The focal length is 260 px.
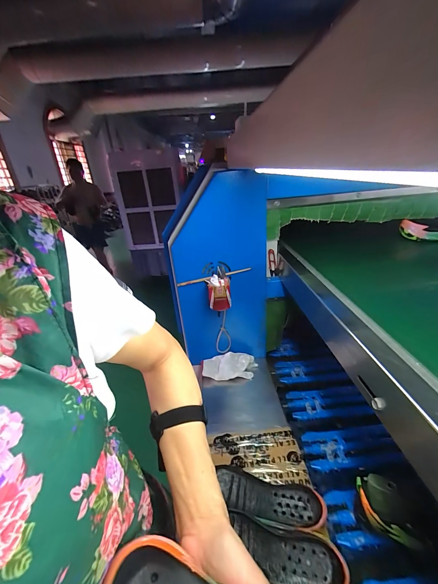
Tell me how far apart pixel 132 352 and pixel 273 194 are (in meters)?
0.561

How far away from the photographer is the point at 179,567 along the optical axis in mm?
232

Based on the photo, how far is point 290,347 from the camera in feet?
3.367

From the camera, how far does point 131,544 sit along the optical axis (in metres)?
0.221

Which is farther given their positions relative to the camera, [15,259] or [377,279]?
[377,279]

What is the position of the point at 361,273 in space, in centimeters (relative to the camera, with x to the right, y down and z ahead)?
(48.8, -6.3, 87.8)

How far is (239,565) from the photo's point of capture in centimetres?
23.5

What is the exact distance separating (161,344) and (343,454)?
0.579 m

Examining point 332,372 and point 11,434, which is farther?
point 332,372

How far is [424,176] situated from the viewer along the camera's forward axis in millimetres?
700

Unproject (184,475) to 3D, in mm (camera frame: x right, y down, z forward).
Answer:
(-40, 213, 298)

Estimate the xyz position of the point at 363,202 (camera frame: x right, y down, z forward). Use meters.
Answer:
(0.419, -0.260, 0.745)

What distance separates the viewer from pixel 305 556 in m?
0.431

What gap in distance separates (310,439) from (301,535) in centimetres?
25.0

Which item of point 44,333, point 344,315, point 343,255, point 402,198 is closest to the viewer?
point 44,333

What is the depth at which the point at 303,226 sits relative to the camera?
2.560 feet

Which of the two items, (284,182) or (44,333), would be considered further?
(284,182)

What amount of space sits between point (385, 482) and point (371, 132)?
822 mm

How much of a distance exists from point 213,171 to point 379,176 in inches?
17.39

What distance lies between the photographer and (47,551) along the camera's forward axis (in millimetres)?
143

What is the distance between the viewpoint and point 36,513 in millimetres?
143

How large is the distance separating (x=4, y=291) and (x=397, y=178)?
0.878 meters

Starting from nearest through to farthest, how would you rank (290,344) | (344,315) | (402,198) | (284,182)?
1. (344,315)
2. (284,182)
3. (402,198)
4. (290,344)
